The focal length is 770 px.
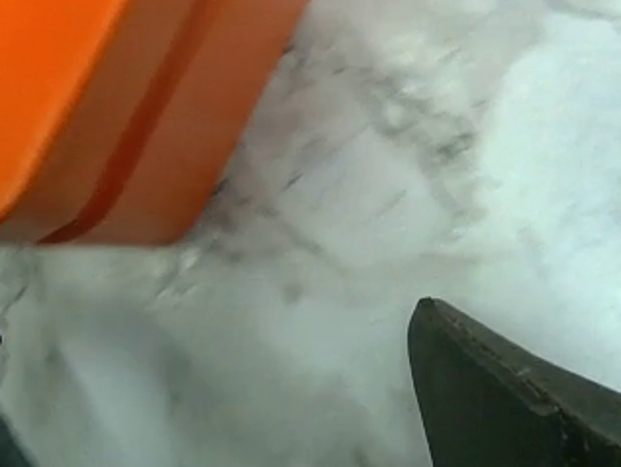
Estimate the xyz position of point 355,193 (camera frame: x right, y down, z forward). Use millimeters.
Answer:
(9, -8, 158)

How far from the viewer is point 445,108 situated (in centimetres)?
15.6

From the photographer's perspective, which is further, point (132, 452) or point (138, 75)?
point (132, 452)

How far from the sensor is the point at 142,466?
0.163m

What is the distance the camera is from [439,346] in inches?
5.18

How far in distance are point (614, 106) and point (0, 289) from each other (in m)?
0.134

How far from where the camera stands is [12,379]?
167mm

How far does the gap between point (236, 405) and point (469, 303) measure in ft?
0.170

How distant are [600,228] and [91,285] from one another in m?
0.104

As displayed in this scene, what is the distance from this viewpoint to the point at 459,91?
0.512ft

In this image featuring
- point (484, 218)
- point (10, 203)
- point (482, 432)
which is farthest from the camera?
point (484, 218)

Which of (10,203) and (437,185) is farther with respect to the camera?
(437,185)

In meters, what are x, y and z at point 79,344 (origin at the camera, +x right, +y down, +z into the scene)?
(-0.051, 0.024, 0.166)

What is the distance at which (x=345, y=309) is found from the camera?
0.519ft

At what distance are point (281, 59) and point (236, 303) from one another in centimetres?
5.2

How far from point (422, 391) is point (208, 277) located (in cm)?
4.9

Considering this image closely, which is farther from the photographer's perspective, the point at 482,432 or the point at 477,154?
the point at 477,154

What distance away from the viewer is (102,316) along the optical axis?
0.165 meters

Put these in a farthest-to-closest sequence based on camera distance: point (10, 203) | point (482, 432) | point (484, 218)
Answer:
point (484, 218) → point (482, 432) → point (10, 203)

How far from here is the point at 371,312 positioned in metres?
0.158

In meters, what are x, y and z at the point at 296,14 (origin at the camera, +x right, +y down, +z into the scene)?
(-0.003, -0.044, 0.155)

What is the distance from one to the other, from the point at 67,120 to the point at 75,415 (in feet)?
0.324

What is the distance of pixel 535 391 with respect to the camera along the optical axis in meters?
0.098
